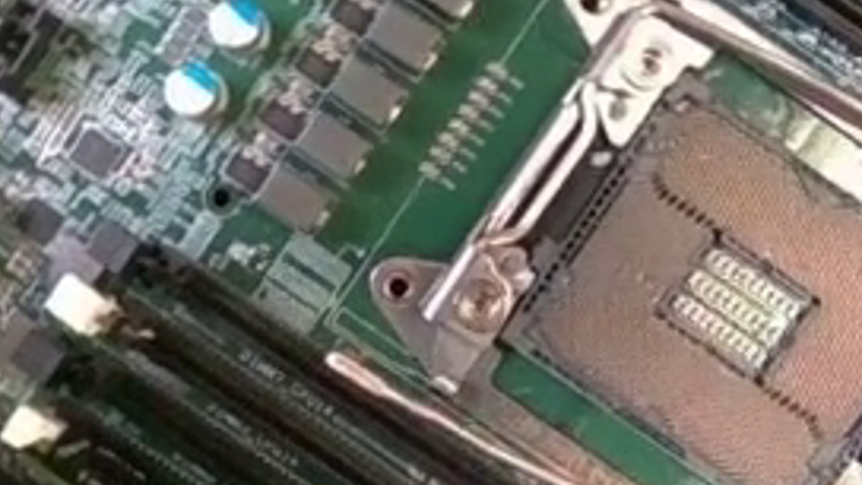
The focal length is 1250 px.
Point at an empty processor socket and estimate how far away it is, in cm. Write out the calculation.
Position in the image: (739, 315)
Edges: (651, 433), (824, 182)
Apparent span = sqrt((824 - 651)^2 + (433 - 182)^2) = 305 px
Physical span: about 4.8 cm
Distance = focal length * physical span / apparent span = 1250 * 4.8 / 305 = 19.7 cm
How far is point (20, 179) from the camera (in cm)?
20.7
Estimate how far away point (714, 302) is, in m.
0.202
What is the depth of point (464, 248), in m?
0.200
